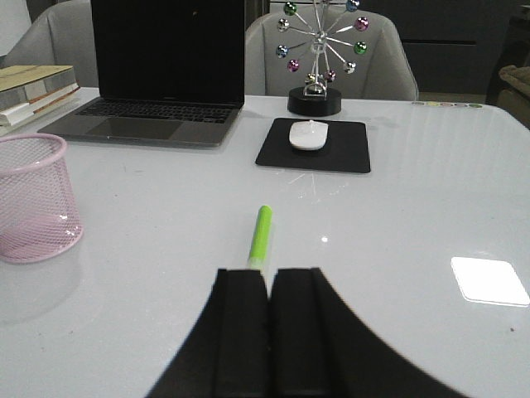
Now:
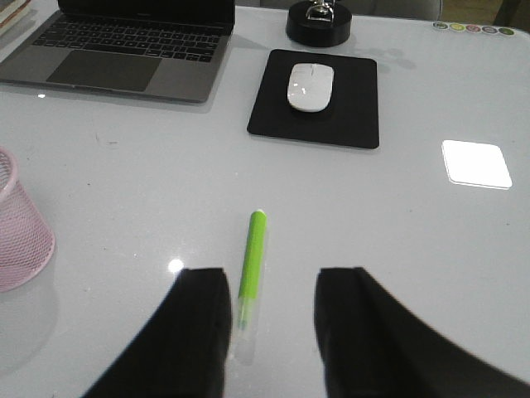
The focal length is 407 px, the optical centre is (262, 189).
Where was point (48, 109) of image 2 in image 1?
[85, 152]
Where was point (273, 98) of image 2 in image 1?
[277, 143]
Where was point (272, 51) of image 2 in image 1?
[275, 119]
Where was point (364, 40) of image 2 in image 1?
[354, 112]
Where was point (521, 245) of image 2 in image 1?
[507, 231]
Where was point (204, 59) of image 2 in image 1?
[218, 121]
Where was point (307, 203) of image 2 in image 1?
[309, 206]
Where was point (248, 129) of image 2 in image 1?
[255, 162]
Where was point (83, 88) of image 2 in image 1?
[115, 139]
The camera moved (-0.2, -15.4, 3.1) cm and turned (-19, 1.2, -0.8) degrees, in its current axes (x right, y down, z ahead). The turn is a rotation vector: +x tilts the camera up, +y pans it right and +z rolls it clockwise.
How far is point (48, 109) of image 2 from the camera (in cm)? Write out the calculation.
Match in image 1: (85, 152)
Lens distortion: small
Without the rotation = (85, 152) rotated by (19, -1.2, 0.8) degrees = (59, 2)
Shift in y = 2 - 109 = -107 px
Pixels from centre = 2 - 189 = -187 px
Depth = (focal length · move down - pixels from centre · move ahead) / shift = (407 · (-15.4) - (-187) · 3.1) / (-107) = (-6267.8 - (-579.7)) / (-107) = -5688.1 / (-107) = 53.2 cm
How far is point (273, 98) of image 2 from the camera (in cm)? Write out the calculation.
Match in image 1: (277, 143)
Lens distortion: small
Without the rotation = (277, 143) rotated by (19, -1.2, 0.8) degrees = (271, -4)
Shift in y = -4 - 98 = -102 px
Pixels from centre = -4 - 189 = -193 px
Depth = (focal length · move down - pixels from centre · move ahead) / shift = (407 · (-15.4) - (-193) · 3.1) / (-102) = (-6267.8 - (-598.3)) / (-102) = -5669.5 / (-102) = 55.6 cm
